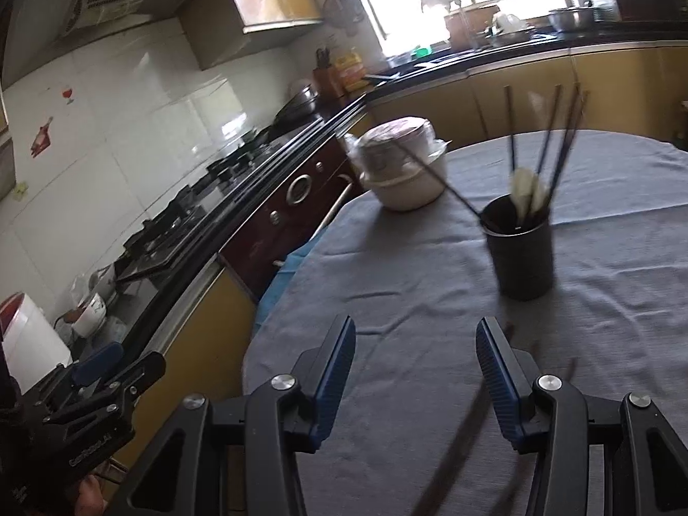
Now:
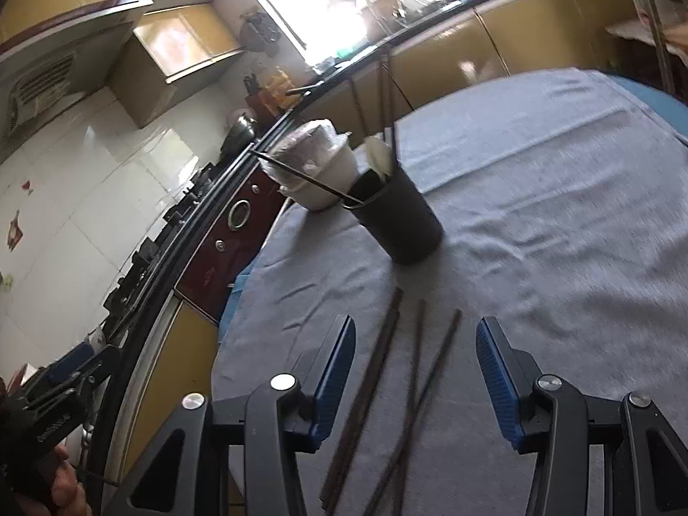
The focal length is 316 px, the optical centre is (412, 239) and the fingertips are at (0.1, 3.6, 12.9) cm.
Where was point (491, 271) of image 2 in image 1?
[604, 326]
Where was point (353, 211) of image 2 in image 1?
[493, 237]
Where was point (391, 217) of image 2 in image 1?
[527, 252]
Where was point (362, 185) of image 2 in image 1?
[497, 209]
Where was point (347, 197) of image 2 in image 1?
[488, 220]
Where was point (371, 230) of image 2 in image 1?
[496, 257]
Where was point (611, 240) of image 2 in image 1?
out of view
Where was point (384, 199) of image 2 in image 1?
[531, 235]
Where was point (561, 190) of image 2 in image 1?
[664, 264]
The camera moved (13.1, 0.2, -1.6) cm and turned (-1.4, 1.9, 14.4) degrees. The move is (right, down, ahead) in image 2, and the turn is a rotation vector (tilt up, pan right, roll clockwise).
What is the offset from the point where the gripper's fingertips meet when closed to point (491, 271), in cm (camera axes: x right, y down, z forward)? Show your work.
In image 1: (604, 326)
Lens distortion: too large to triangulate
Estimated depth ≈ 30.0 cm
Right of the camera ≈ 7.8 cm
Down from the camera ≈ 3.1 cm
Offset = (right, down, depth) - fingertips = (7.8, 3.1, 30.0) - (0.1, 3.6, 12.9) = (7.7, -0.5, 17.1) cm
Would the fingertips close on that exact spot? no
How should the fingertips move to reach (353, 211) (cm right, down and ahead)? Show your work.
In image 1: (493, 237)
Lens distortion: small
Corrected for the turn = (493, 237) rotated by (1.4, -1.9, -14.4) degrees = (478, 211)
Parallax in x = 478 - 353 = 125 px
Pixels from centre = 478 - 412 = 66 px
Depth = (focal length * move right - pixels from centre * move ahead) / parallax = (316 * 13.1 - 66 * (-1.6)) / 125 = (4139.6 - (-105.6)) / 125 = 4245.2 / 125 = 34.0 cm
Right of the camera = (x - centre x) * depth / focal length = (353 - 412) * 34.0 / 316 = -6.3 cm
Down from the camera = (y - centre y) * depth / focal length = (211 - 239) * 34.0 / 316 = -3.0 cm
Offset = (right, down, depth) - fingertips = (-6.3, -3.0, 34.0) - (0.1, 3.6, 12.9) = (-6.4, -6.6, 21.1) cm
Would the fingertips close on that exact spot? no
